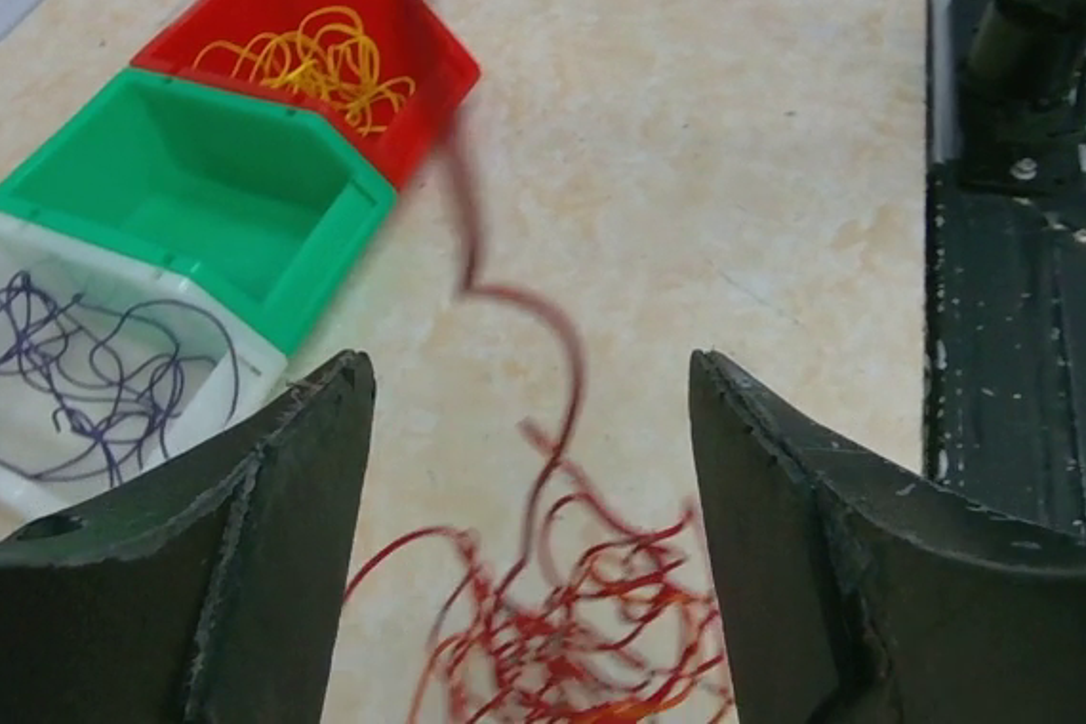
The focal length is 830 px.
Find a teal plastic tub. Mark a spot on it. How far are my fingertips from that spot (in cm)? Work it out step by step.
Where the fingertips would meet: pixel (527, 374), depth ~ 14.9 cm
Teal plastic tub: pixel (202, 180), depth ~ 53.9 cm
Forward = object depth - fingertip depth = 53.9 - 14.9 = 39.0 cm
Right of the fingertips ~ -21.3 cm
Down from the fingertips ~ -7.6 cm
Straight-line distance = sqrt(forward**2 + right**2 + down**2) = sqrt(39.0**2 + (-21.3)**2 + (-7.6)**2) = 45.1 cm
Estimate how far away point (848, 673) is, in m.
0.075
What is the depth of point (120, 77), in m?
0.493
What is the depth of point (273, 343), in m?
0.420
